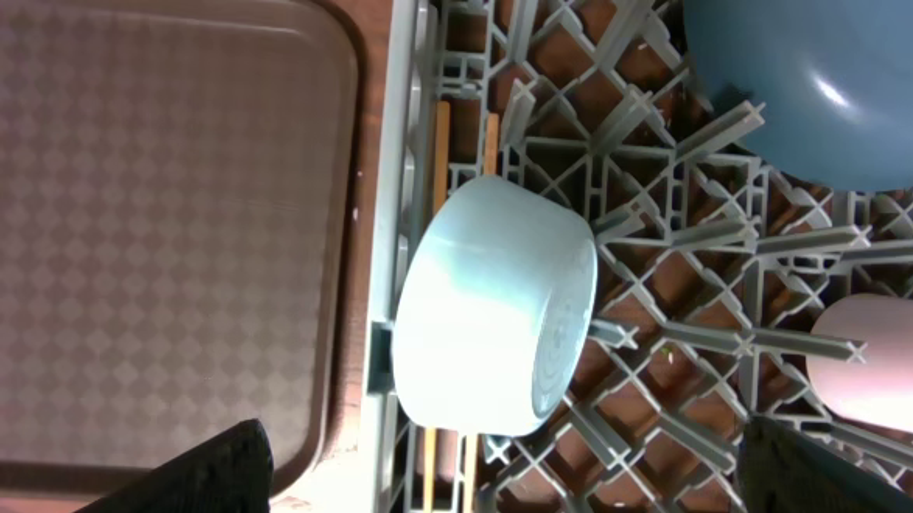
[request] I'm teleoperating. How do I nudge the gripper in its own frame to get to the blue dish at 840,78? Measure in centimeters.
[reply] 15.4 right, 5.9 up, 16.9 forward
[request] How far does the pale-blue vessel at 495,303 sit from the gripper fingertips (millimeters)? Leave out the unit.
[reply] 89
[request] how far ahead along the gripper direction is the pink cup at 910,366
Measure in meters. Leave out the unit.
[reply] 0.122
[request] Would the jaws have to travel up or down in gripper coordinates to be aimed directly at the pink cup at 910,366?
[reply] down
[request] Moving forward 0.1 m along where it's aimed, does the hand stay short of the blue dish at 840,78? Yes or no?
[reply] Yes.
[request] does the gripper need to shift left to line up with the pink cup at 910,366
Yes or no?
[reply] No.
